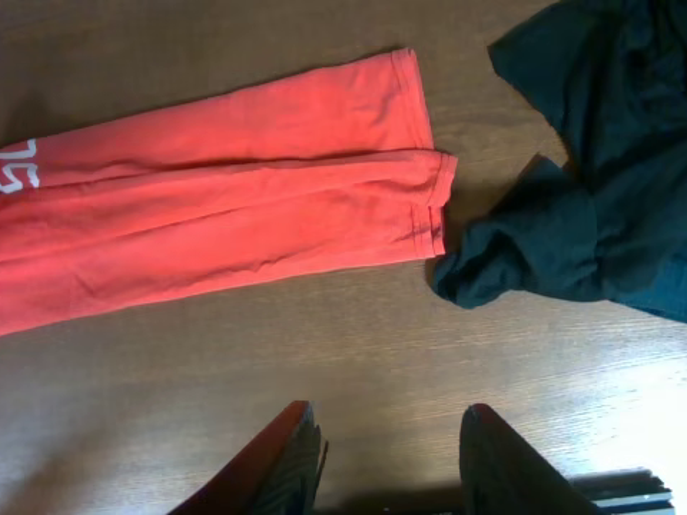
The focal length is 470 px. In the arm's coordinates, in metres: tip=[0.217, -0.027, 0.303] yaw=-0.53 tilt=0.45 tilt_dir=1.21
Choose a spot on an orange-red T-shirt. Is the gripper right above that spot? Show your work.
Orange-red T-shirt: pixel (274, 180)
Where the gripper would land: (417, 300)
Gap right in the picture ~ -0.122 m
Gap up in the picture ~ 0.103 m
Picture right, in the arm's axes = (cos(yaw), sin(yaw)) = (cos(-0.53), sin(-0.53)) = (0.863, -0.506)
Picture up, in the arm's axes = (-sin(yaw), cos(yaw)) = (0.506, 0.863)
Move = gap right * picture right + gap up * picture up = -0.122 * (0.863, -0.506) + 0.103 * (0.506, 0.863) = (-0.053, 0.151) m
New position = tip + move = (0.217, -0.027) + (-0.053, 0.151) = (0.164, 0.124) m
Distance to move = sqrt((-0.053)**2 + 0.151**2) = 0.160 m
Lined up (within 0.02 m)? 0.160 >= 0.02, so no
